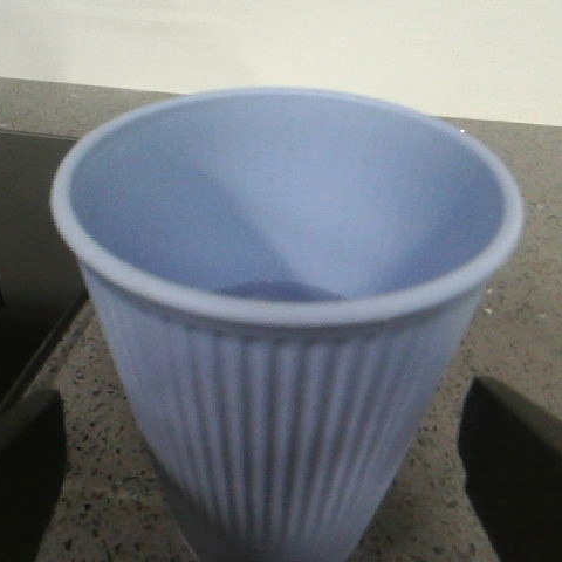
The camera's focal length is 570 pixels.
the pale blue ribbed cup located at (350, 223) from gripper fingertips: 5.8 centimeters
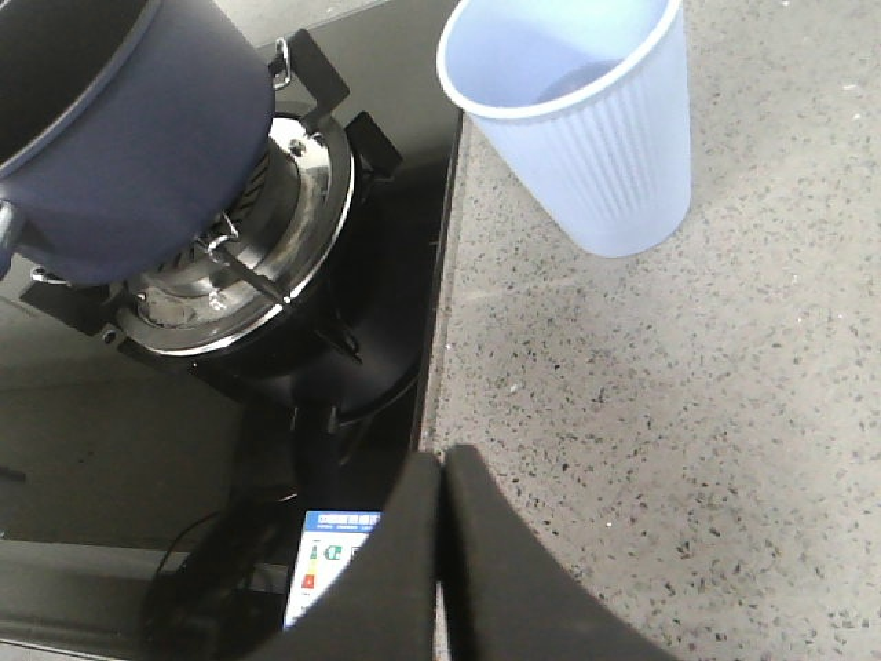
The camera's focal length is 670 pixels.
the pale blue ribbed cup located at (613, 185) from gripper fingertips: 16.2 centimeters
